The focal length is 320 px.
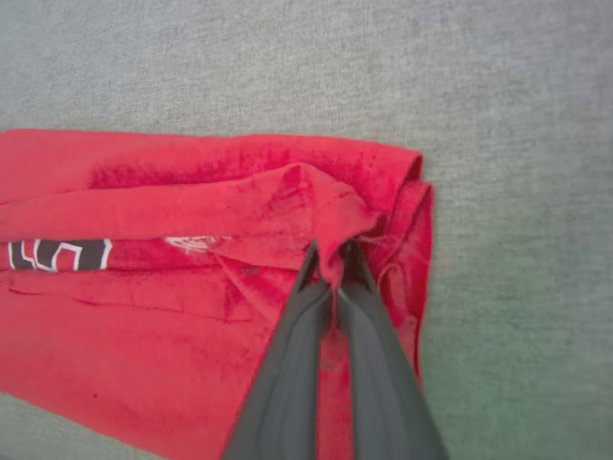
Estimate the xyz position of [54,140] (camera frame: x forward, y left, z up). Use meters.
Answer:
(0.169, 0.132, 0.047)

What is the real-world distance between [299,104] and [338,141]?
2.6cm

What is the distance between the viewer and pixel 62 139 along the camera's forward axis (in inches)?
6.58

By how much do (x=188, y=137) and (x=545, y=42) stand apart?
13.9cm

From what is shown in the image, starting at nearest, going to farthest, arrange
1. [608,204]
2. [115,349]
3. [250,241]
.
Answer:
[608,204] → [250,241] → [115,349]

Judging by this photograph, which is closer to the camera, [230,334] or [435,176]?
[435,176]

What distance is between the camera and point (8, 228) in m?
0.168

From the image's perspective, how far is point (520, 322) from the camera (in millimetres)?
91

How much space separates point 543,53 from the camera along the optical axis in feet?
0.309

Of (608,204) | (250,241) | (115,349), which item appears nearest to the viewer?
(608,204)

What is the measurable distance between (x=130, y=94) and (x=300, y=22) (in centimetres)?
9.3

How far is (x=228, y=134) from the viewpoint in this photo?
133 mm

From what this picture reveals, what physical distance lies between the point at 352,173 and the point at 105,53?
164 millimetres

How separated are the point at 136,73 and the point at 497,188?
0.174 metres

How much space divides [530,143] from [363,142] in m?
0.054

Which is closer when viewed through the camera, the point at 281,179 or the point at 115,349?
the point at 281,179

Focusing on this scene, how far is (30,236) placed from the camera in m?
0.163

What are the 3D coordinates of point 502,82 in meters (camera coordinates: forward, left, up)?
(0.098, -0.066, 0.049)

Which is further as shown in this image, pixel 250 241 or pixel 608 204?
pixel 250 241

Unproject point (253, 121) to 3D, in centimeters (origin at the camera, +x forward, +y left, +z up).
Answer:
(12.9, 2.2, 4.4)

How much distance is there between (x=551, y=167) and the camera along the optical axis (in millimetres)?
90

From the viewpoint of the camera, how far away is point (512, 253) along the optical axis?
93 mm

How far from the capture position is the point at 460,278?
0.098 meters
